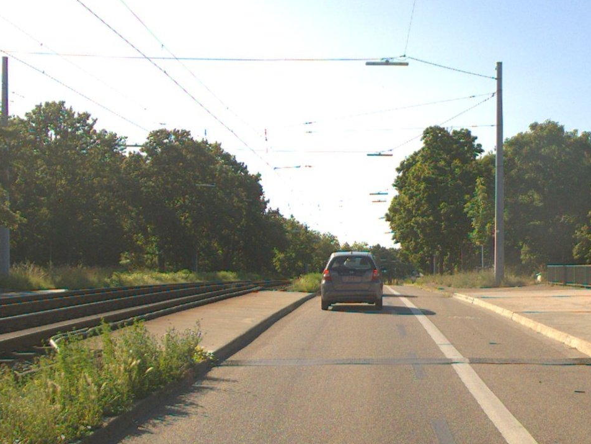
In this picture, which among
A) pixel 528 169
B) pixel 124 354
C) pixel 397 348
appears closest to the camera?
pixel 124 354

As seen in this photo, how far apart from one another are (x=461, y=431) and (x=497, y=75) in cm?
4438

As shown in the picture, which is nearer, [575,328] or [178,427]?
[178,427]

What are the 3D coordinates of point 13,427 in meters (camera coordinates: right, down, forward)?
(-1.97, 1.38, 7.23)

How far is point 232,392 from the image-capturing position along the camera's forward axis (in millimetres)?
10897

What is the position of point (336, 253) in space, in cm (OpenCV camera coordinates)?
(108, 79, 2632)

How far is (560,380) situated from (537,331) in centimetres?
720

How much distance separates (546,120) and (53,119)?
38.8 m

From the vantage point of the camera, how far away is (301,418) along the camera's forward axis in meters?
9.22

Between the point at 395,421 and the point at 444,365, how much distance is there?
4476mm

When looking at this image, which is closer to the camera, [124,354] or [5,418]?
[5,418]

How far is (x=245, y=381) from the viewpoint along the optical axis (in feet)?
38.9

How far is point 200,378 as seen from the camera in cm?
1220

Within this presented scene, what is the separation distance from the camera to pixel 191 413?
9.56 metres

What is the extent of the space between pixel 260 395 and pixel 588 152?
2221 inches

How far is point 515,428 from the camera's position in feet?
28.4

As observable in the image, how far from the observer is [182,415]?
955 cm

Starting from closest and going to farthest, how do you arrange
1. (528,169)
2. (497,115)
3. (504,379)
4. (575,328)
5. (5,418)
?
(5,418)
(504,379)
(575,328)
(497,115)
(528,169)

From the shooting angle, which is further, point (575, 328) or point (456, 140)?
point (456, 140)

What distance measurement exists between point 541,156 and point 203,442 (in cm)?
5654

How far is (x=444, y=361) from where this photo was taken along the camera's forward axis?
1375 centimetres

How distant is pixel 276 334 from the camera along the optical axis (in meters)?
18.4

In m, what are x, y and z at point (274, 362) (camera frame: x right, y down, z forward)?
(-0.29, 1.86, 13.95)
